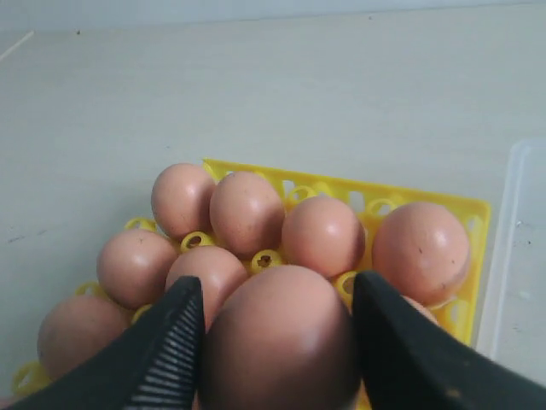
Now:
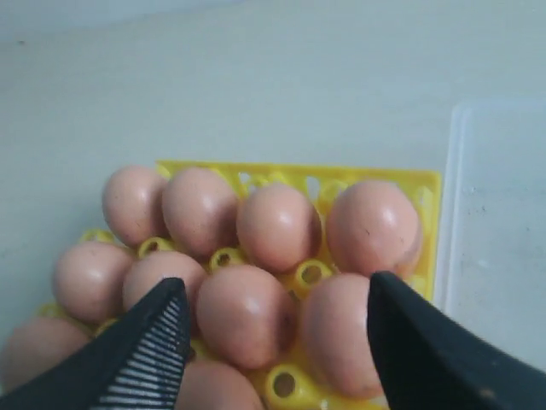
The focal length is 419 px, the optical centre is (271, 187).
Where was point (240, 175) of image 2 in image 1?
[284, 182]
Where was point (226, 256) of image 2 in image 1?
[268, 258]
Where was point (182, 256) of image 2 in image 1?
[226, 253]
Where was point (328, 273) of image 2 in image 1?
hidden
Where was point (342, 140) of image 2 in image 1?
[387, 159]
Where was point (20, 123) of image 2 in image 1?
[71, 109]
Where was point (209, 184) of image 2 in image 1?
[258, 187]
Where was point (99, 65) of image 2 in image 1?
[151, 62]
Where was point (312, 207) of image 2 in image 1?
[358, 222]
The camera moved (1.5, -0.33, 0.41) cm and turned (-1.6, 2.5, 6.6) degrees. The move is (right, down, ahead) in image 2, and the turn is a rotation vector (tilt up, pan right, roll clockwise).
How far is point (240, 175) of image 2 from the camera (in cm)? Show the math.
Match in image 1: (284, 182)
Lens distortion: small
Without the rotation = (284, 182) rotated by (1.6, -2.5, -6.6) degrees = (264, 170)
Disparity in x = 264 - 240 = 24 px
Pixels from centre = 264 - 271 = -7 px
Depth = (focal length * move right - pixels from centre * move ahead) / disparity = (419 * 1.5 - (-7) * 0.41) / 24 = (628.5 - (-2.87)) / 24 = 631.37 / 24 = 26.3 cm
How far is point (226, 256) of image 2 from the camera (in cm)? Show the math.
Match in image 1: (268, 258)
Lens distortion: small
Without the rotation = (268, 258) rotated by (1.6, -2.5, -6.6) degrees = (257, 247)
Disparity in x = 257 - 226 = 31 px
Pixels from centre = 257 - 271 = -14 px
Depth = (focal length * move right - pixels from centre * move ahead) / disparity = (419 * 1.5 - (-14) * 0.41) / 31 = (628.5 - (-5.74)) / 31 = 634.24 / 31 = 20.5 cm
